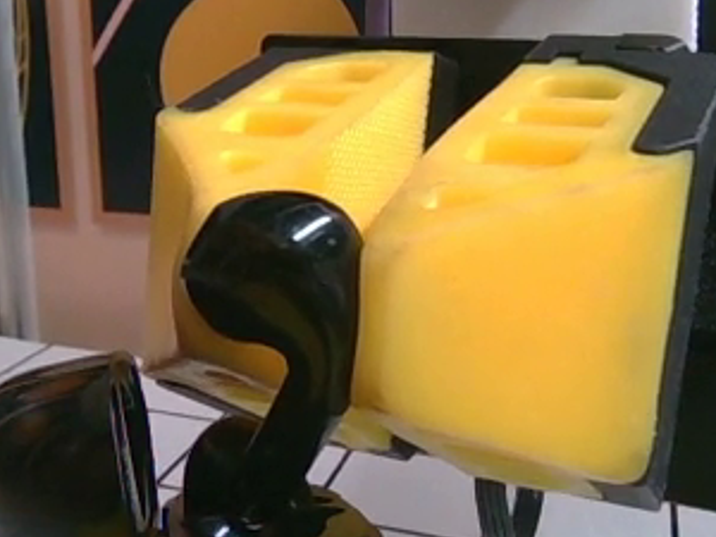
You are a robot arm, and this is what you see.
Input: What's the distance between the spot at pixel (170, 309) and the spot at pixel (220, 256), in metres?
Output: approximately 0.020 m
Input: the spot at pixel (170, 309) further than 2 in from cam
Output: yes
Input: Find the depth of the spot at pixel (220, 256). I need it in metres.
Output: approximately 0.080 m
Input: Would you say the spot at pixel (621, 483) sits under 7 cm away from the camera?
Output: no
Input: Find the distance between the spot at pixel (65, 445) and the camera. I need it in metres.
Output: approximately 0.076 m
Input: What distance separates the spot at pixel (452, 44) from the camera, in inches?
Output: approximately 6.1 in
